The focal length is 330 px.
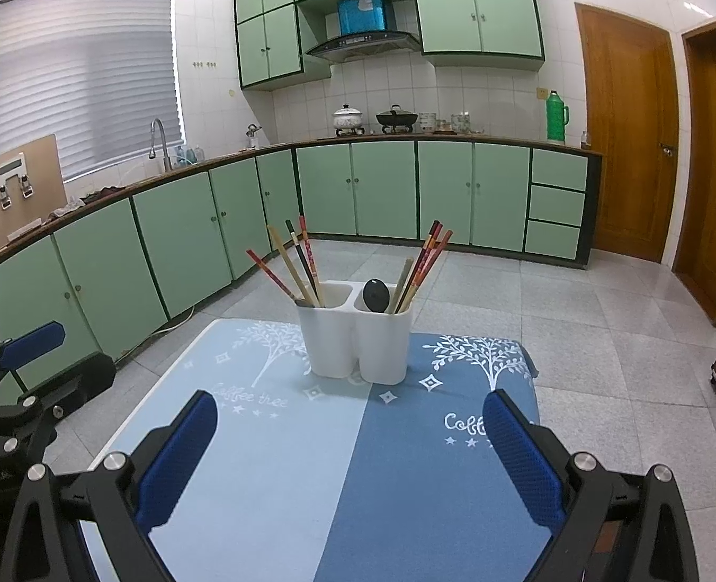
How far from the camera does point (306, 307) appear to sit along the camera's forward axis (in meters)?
0.41

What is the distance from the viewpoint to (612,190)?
1.87 meters

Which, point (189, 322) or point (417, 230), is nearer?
point (189, 322)

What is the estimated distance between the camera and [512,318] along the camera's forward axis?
143.0 cm

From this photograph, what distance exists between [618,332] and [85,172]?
3.06 meters

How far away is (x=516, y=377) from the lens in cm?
42.6

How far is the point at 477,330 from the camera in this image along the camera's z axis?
1377 millimetres

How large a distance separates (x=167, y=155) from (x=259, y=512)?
211.5 cm

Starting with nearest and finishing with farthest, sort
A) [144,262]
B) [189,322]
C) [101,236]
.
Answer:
[101,236] < [144,262] < [189,322]

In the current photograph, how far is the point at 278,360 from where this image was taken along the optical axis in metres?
0.51

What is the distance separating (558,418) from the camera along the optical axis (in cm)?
89.6

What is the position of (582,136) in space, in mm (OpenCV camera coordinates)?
(1467, -1018, 1561)

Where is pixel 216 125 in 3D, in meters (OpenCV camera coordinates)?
(-1.117, -1.337, 2.182)

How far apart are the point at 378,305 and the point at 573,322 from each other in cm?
138.1

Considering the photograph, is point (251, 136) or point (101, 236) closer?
point (101, 236)

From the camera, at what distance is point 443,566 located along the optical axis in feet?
0.70

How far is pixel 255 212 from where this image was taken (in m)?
2.02

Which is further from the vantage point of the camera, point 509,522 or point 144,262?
point 144,262

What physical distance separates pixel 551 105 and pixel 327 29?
195.1cm

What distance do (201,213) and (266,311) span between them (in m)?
0.65

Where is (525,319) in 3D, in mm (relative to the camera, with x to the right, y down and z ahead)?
(807, 131, 1411)

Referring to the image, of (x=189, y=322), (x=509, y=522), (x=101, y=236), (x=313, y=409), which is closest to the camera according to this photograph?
(x=509, y=522)

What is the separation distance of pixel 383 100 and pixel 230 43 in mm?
1447
